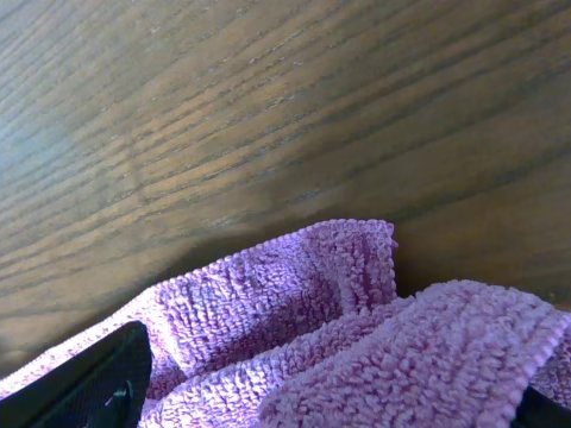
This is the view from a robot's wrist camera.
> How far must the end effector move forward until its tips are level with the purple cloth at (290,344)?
14 millimetres
